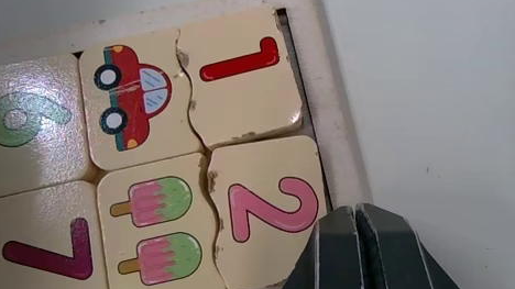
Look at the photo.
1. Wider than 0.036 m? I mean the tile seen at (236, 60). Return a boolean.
False
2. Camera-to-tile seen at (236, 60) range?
0.114 m.
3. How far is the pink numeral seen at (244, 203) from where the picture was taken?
0.107 m.
